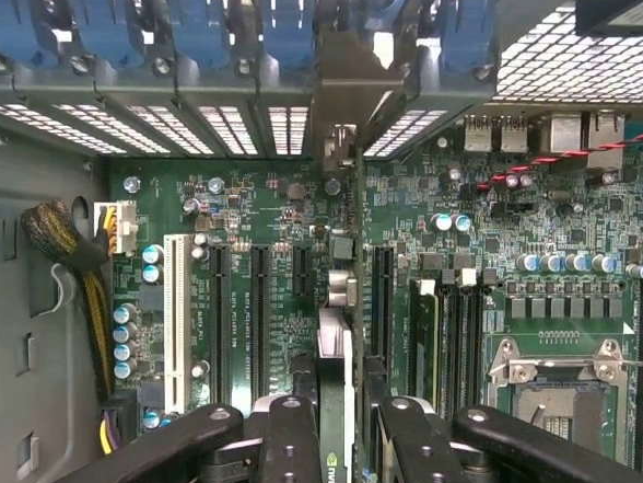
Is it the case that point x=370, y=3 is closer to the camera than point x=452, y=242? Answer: yes
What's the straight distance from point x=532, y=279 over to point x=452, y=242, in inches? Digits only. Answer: 1.9
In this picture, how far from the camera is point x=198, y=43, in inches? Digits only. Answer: 3.8
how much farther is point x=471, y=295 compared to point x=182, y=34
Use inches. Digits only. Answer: 4.8
